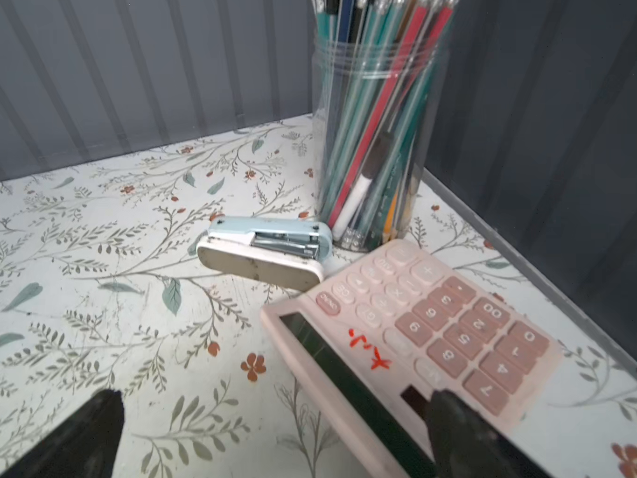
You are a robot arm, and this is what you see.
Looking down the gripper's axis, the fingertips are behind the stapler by 0.144 m.
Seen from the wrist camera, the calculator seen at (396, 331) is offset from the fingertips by 0.075 m right.
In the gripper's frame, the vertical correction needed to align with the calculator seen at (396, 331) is 0.050 m down.
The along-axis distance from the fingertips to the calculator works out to 0.081 m.
